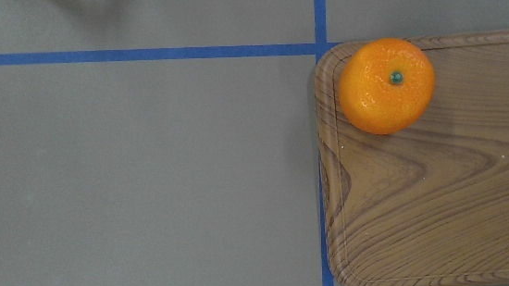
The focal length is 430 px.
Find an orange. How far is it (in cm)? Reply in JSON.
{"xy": [385, 85], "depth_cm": 31.5}
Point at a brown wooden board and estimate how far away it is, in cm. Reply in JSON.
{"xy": [448, 206], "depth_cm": 36.6}
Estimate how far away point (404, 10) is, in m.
0.379
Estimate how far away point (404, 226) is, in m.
0.367
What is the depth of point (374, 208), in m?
0.368
